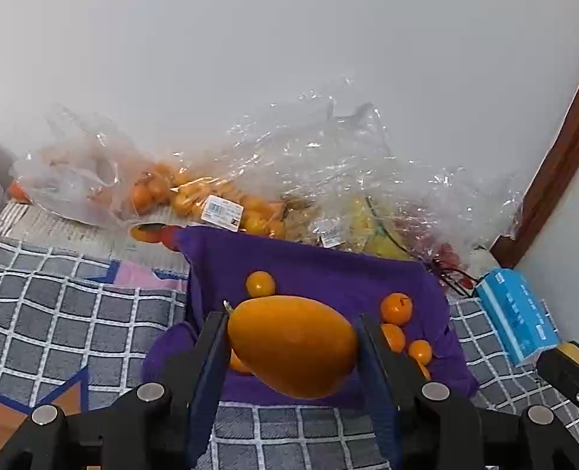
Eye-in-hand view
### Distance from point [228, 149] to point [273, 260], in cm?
15.9

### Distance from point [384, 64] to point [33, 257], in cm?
54.2

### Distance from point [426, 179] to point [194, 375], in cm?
44.2

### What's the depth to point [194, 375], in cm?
8.3

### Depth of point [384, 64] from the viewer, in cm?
49.3

